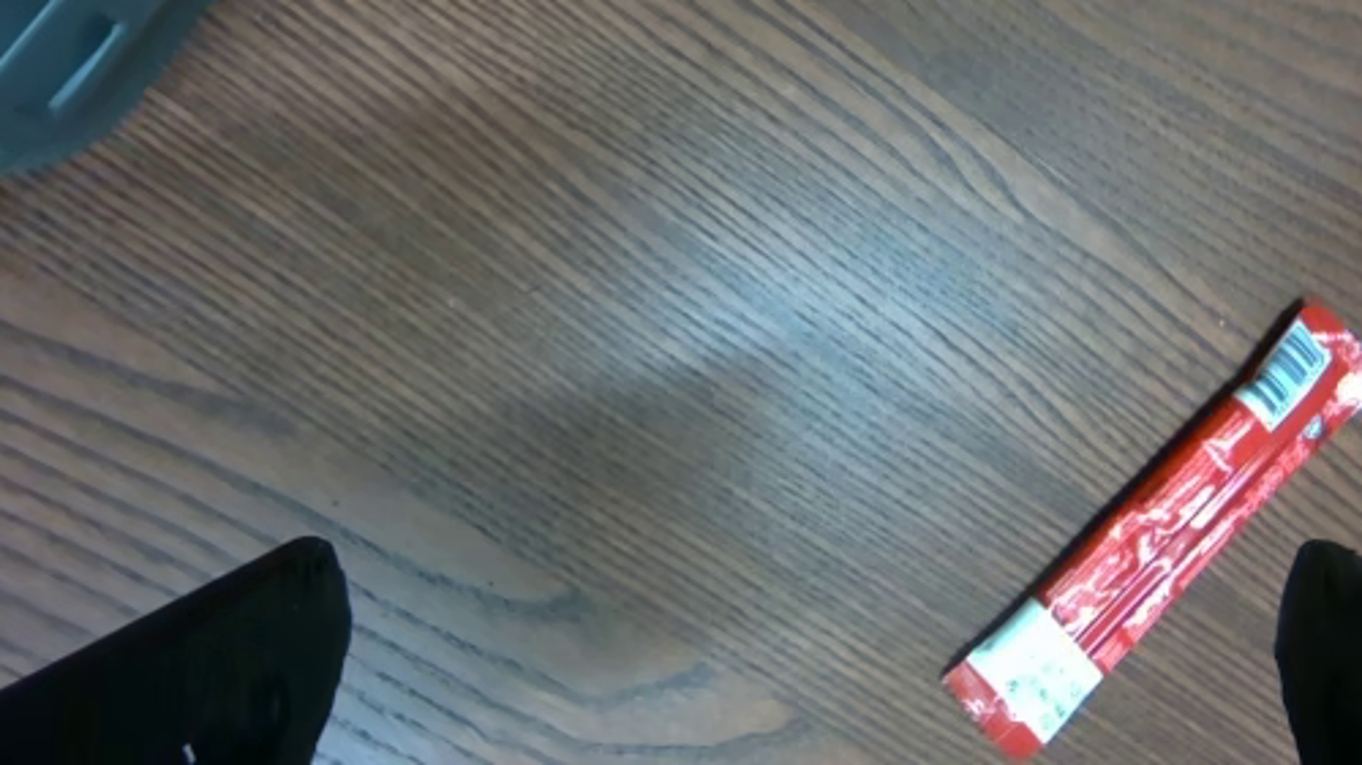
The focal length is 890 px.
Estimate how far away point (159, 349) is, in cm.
20.0
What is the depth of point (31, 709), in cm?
6.1
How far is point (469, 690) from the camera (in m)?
0.213
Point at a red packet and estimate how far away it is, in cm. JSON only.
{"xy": [1031, 671], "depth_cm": 23.7}
